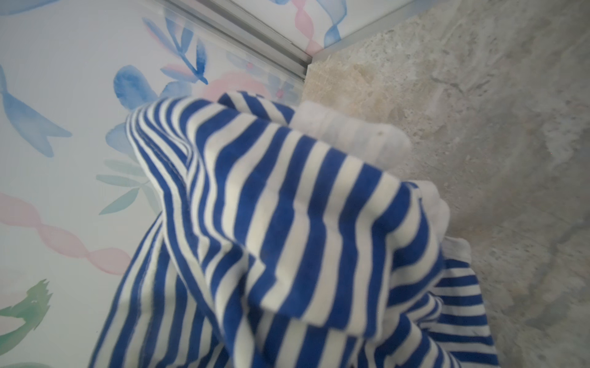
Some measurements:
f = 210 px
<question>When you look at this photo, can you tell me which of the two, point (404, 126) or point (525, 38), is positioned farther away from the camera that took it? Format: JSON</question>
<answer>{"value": "point (404, 126)"}</answer>
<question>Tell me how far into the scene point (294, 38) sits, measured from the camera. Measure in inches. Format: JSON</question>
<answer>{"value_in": 11.8}</answer>
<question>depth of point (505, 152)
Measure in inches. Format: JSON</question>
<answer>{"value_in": 4.7}</answer>
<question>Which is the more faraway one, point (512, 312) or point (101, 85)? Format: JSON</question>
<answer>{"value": "point (101, 85)"}</answer>
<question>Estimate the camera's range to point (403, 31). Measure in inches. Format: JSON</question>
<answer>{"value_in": 7.2}</answer>
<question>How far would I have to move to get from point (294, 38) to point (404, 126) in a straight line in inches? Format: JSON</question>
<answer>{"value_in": 8.7}</answer>
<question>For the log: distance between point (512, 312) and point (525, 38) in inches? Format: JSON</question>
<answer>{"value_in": 5.7}</answer>
